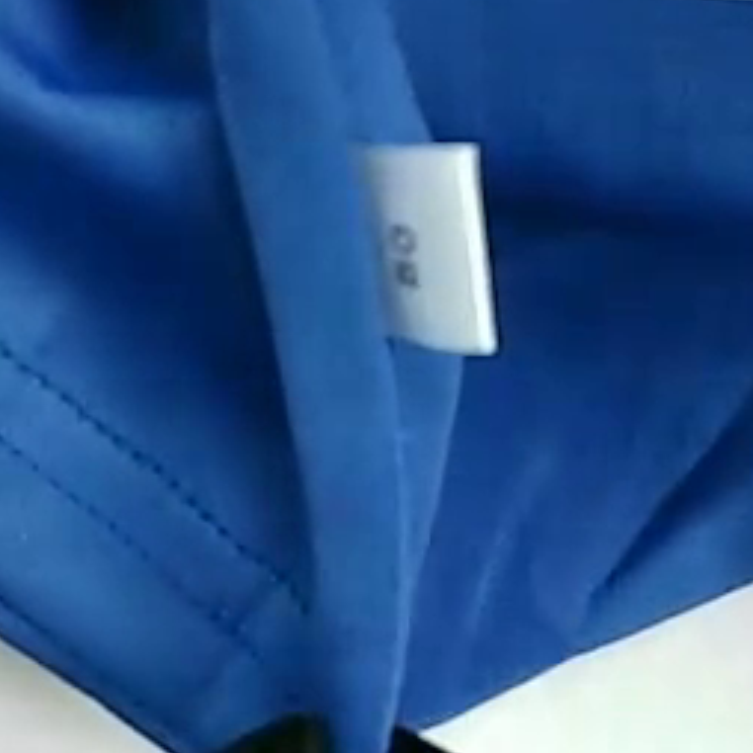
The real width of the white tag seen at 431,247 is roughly 0.012 meters.
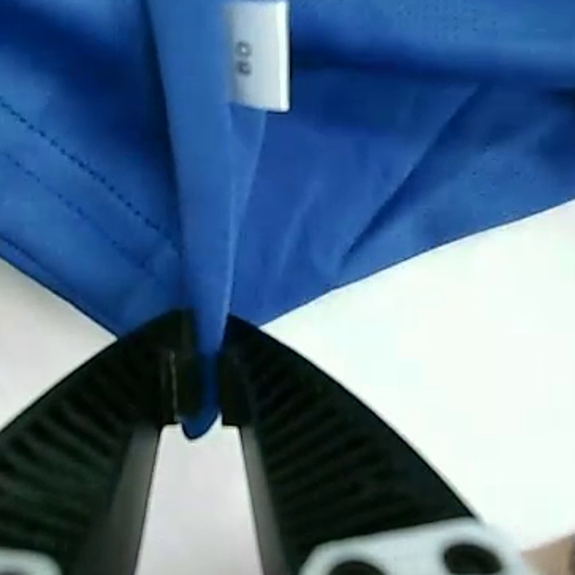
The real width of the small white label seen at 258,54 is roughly 0.011 meters.
